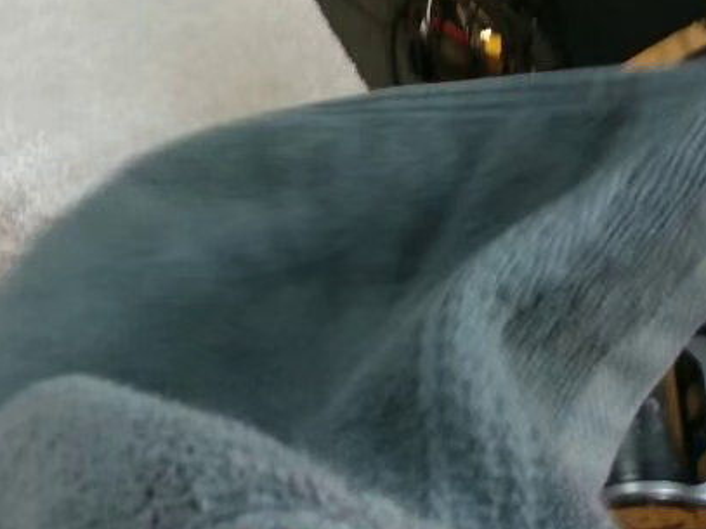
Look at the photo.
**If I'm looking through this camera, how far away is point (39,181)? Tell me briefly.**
Approximately 47.5 centimetres.

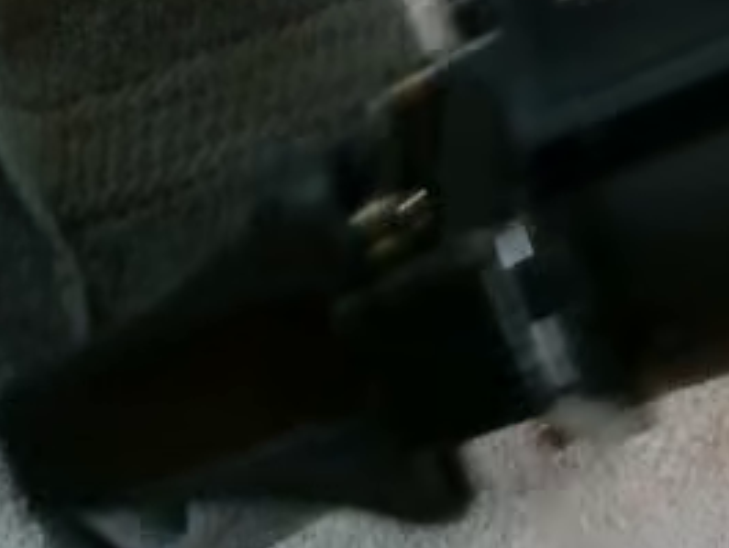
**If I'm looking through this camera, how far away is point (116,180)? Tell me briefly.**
Approximately 34.6 centimetres.

